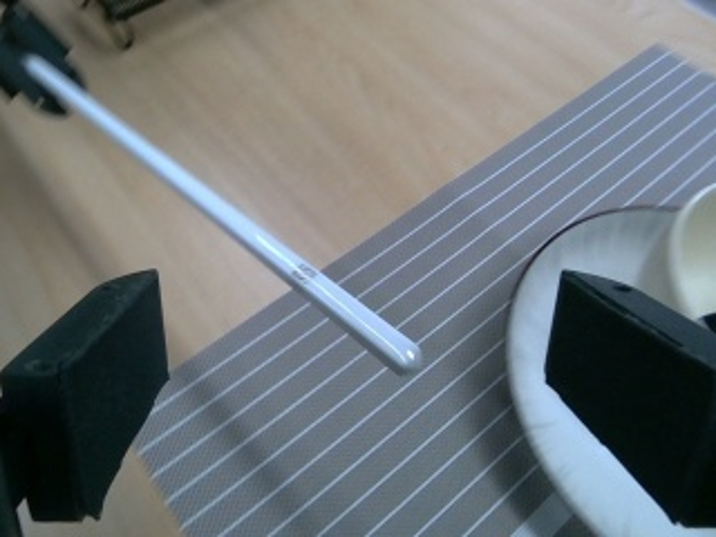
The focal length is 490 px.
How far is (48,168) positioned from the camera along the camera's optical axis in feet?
0.931

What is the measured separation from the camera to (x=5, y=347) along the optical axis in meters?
0.230

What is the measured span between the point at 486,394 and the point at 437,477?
0.047 metres

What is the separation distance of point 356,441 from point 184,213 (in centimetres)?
15.9

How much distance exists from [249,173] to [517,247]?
16.4cm

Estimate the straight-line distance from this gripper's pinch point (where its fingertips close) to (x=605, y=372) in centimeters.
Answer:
5.2

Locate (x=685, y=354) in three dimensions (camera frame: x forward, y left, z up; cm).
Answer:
(7.2, -4.6, -1.2)

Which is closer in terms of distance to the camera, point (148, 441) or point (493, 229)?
point (148, 441)

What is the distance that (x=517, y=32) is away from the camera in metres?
0.379

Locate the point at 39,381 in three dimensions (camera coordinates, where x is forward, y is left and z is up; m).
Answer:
(0.060, 0.042, -0.015)

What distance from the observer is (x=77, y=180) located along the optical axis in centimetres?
28.1

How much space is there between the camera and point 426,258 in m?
0.277

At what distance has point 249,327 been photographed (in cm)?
24.8

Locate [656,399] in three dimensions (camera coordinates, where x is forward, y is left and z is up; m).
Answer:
(0.077, -0.044, -0.020)

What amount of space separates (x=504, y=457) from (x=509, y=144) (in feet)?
0.634

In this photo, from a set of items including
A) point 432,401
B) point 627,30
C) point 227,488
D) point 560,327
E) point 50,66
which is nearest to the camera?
point 560,327

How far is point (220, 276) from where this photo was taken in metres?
0.260

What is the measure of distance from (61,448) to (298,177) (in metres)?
0.247

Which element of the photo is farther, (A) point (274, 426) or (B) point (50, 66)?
(A) point (274, 426)

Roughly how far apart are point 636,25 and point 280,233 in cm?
32.9

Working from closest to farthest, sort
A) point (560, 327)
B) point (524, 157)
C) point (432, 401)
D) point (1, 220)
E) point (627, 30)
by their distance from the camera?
point (560, 327)
point (432, 401)
point (1, 220)
point (524, 157)
point (627, 30)

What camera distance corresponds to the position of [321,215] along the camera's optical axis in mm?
285

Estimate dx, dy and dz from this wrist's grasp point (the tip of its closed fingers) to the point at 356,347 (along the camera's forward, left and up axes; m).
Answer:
(0.136, -0.001, -0.034)

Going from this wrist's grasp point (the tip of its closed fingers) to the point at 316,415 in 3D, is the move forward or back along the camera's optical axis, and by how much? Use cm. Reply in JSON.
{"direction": "forward", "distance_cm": 11.9}

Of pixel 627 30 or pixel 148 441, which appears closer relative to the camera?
pixel 148 441

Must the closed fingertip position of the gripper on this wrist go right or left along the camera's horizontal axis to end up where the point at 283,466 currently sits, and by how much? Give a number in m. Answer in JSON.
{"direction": "left", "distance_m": 0.032}

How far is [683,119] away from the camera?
0.348 m
